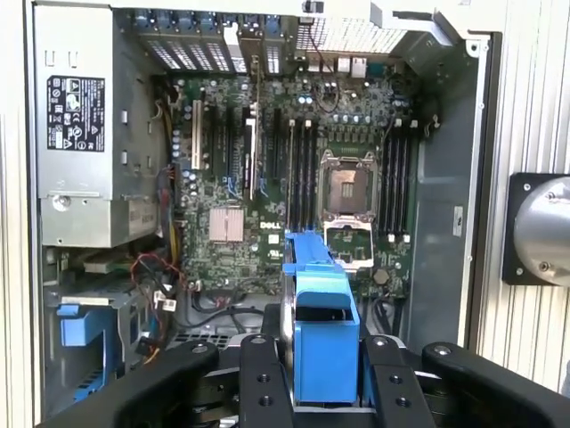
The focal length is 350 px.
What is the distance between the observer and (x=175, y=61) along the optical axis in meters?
0.41

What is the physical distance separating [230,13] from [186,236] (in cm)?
27.3

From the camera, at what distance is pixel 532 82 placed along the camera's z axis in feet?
1.57

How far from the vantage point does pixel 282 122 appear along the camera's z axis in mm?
455

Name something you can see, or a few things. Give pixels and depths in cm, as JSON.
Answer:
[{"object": "motherboard", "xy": [268, 178], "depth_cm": 46.3}, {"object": "blue carrier", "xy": [321, 304], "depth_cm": 11.4}]

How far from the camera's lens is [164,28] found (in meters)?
0.33

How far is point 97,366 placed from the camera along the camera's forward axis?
1.392ft

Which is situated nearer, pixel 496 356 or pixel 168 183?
pixel 168 183

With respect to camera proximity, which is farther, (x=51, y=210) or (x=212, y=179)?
(x=212, y=179)

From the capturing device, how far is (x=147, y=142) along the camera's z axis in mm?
393

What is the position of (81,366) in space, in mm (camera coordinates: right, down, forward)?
(-232, 168, 395)

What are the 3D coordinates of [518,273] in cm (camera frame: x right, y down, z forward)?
(33.4, 7.9, 50.0)

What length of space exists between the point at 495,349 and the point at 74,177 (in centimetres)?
58.9

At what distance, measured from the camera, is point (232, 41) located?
35.5 cm

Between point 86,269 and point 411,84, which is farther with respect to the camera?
point 411,84

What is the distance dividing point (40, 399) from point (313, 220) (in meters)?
0.34

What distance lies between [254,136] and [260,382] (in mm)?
325

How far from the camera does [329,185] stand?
46.4 centimetres
